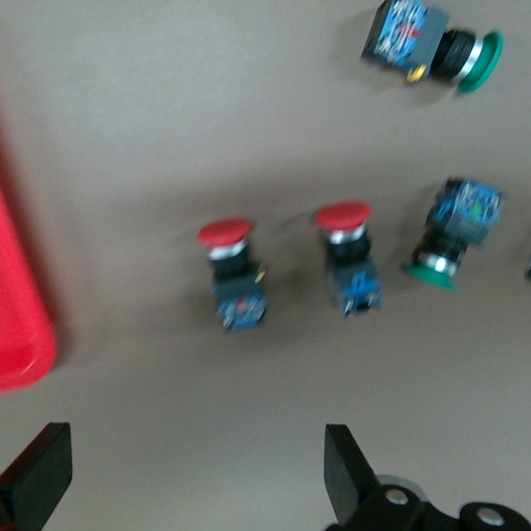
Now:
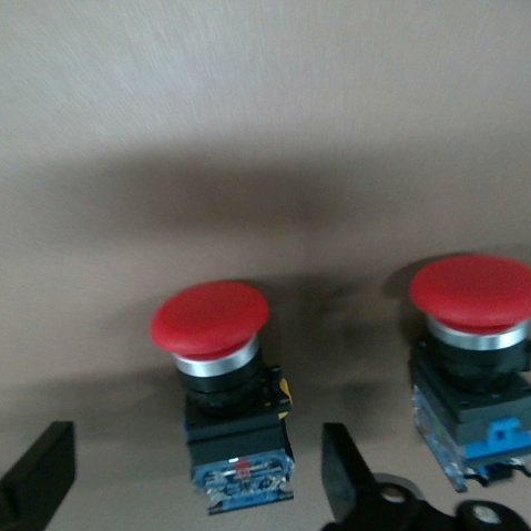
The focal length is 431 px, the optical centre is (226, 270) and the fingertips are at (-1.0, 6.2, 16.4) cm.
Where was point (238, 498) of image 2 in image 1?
[239, 323]
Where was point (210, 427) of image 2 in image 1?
[224, 282]
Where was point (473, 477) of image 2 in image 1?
[351, 311]
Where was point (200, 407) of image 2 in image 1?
[220, 274]
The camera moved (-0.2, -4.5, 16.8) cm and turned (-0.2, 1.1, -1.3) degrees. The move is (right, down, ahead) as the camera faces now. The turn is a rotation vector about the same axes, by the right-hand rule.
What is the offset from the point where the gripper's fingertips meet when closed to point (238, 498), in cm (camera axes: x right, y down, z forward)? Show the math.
Same point in image 1: (239, 323)
Lens distortion: small
With the camera's turn undone = (239, 323) rotated by (0.2, -1.1, 1.3) degrees = (230, 322)
Parallax in y = 322 - 498 = -176 px
Pixels from centre = 322 - 270 = 52 px
Depth = (focal length * move down - pixels from centre * move ahead) / parallax = (431 * (-4.5) - 52 * 16.8) / (-176) = (-1939.5 - 873.6) / (-176) = -2813.1 / (-176) = 16.0 cm
Right of the camera = (x - centre x) * depth / focal length = (238 - 226) * 16.0 / 431 = 0.4 cm
Down from the camera = (y - centre y) * depth / focal length = (498 - 270) * 16.0 / 431 = 8.5 cm
Offset = (right, down, depth) - fingertips = (0.4, 8.5, 16.0) - (-1.0, 6.2, 16.4) = (1.4, 2.3, -0.4) cm
If I closed now, would that point be between the fingertips? no
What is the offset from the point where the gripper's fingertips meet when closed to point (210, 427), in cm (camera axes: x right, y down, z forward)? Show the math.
Same point in image 1: (224, 282)
Lens distortion: small
With the camera's turn undone = (224, 282) rotated by (0.2, -1.1, 1.3) degrees = (215, 280)
Parallax in y = 280 - 427 = -147 px
Pixels from centre = 280 - 270 = 10 px
Depth = (focal length * move down - pixels from centre * move ahead) / parallax = (431 * (-4.5) - 10 * 16.8) / (-147) = (-1939.5 - 168) / (-147) = -2107.5 / (-147) = 14.3 cm
Right of the camera = (x - centre x) * depth / focal length = (210 - 226) * 14.3 / 431 = -0.5 cm
Down from the camera = (y - centre y) * depth / focal length = (427 - 270) * 14.3 / 431 = 5.2 cm
Offset = (right, down, depth) - fingertips = (-0.5, 5.2, 14.3) - (-1.0, 6.2, 16.4) = (0.5, -1.0, -2.1) cm
If I closed now, would that point be between the fingertips? maybe
